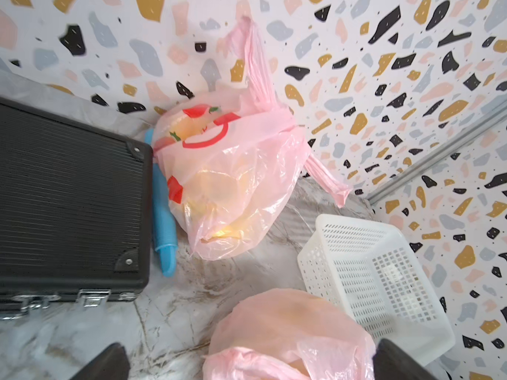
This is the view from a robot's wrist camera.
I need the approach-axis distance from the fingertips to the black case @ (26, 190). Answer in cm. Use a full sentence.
Looking down the gripper's axis, the fingertips are behind the black case @ (26, 190) by 16.7 centimeters.
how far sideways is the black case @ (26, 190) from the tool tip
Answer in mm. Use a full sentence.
The side offset from the fingertips to the black case @ (26, 190) works out to 222 millimeters to the left.
